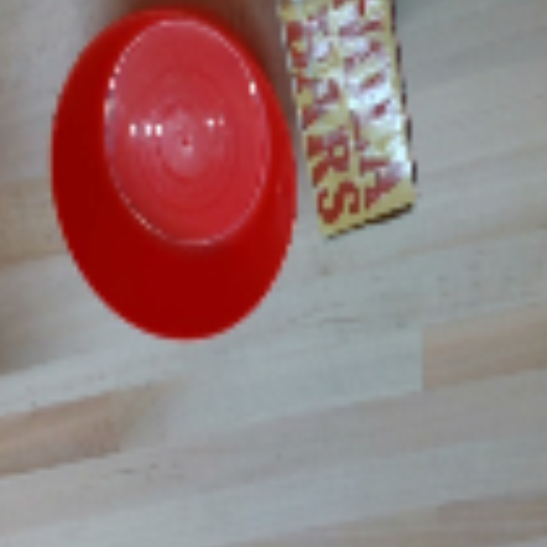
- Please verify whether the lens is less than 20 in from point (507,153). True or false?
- true
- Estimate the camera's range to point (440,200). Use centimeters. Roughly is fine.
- 33 cm
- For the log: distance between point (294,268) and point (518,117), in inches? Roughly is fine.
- 5 in
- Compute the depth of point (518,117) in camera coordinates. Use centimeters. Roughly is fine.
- 32 cm
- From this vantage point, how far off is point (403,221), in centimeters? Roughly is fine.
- 34 cm
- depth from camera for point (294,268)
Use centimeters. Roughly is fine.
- 35 cm
